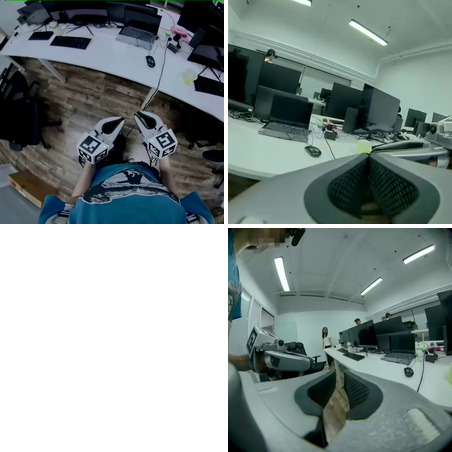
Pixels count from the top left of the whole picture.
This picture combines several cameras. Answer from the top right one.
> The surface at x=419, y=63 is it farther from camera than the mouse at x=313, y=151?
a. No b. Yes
b.
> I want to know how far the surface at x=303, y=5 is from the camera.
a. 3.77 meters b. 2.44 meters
b.
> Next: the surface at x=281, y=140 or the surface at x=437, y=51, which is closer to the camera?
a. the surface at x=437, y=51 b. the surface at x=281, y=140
b.
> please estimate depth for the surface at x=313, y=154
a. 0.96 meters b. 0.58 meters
b.
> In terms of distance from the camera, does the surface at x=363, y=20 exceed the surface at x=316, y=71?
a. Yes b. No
b.
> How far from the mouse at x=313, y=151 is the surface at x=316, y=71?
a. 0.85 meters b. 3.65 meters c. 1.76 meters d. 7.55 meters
b.
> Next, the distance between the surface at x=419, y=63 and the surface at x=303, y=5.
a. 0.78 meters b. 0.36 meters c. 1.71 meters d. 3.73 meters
d.
